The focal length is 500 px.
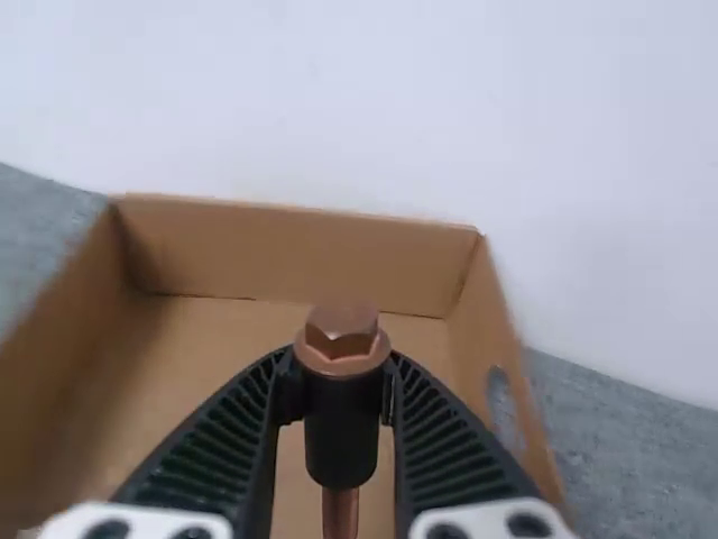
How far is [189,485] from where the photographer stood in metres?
0.081

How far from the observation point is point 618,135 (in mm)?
226

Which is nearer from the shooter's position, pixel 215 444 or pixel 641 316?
pixel 215 444

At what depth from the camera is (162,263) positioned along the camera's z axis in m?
0.288

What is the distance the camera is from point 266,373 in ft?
0.381

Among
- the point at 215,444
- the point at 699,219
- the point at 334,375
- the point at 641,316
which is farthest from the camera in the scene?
the point at 641,316

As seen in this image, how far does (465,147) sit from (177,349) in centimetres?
18.3

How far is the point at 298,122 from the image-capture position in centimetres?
27.9

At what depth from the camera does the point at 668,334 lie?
11.04 inches

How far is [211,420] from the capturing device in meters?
0.096

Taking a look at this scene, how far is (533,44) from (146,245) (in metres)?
0.219

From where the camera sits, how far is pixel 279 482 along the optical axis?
0.730ft

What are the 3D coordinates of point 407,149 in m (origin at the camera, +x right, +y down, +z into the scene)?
(0.020, -0.063, 0.266)

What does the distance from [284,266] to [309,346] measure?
0.173m

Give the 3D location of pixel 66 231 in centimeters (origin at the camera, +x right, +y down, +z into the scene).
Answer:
(-20.1, -2.5, 33.8)

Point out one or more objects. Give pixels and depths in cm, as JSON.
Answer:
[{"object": "open cardboard box", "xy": [282, 253], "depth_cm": 28.1}, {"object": "copper-coloured bolt", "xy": [342, 338], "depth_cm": 11.2}, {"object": "black sleeve", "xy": [339, 431], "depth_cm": 12.1}]

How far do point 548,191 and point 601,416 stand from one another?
0.124 meters
